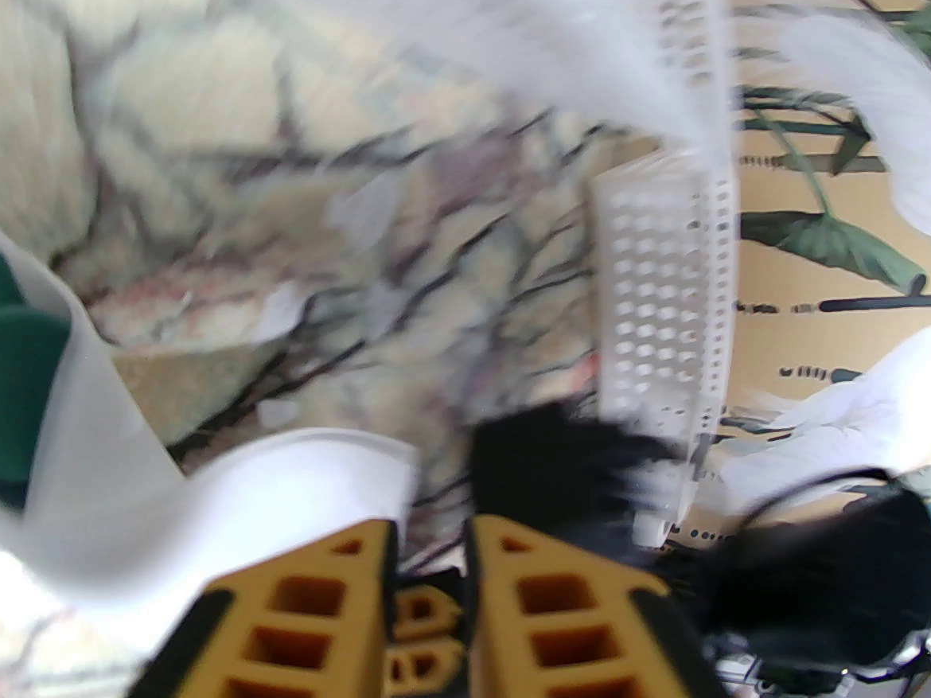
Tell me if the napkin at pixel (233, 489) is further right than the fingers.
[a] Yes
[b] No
b
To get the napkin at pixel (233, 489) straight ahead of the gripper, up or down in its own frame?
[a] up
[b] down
b
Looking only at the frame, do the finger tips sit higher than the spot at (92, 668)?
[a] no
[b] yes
b
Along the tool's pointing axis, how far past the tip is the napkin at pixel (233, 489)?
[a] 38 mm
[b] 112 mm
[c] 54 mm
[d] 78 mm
a
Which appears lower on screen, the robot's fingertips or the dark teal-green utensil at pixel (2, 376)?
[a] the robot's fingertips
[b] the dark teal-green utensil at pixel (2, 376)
a
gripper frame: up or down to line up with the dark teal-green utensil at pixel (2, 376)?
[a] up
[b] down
a
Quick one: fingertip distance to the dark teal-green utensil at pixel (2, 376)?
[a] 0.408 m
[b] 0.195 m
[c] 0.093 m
c
